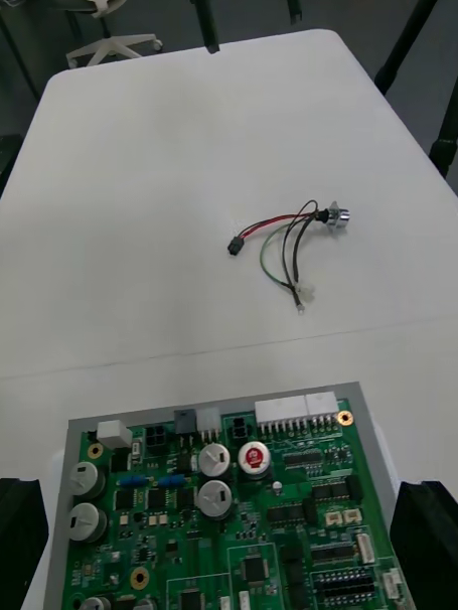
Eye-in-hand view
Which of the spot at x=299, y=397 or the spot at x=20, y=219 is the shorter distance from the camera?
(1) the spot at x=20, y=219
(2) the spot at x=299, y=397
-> (2)
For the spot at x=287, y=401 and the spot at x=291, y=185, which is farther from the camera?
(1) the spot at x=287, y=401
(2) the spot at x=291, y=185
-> (2)
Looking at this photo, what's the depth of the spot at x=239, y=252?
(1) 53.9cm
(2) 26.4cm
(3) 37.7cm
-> (1)
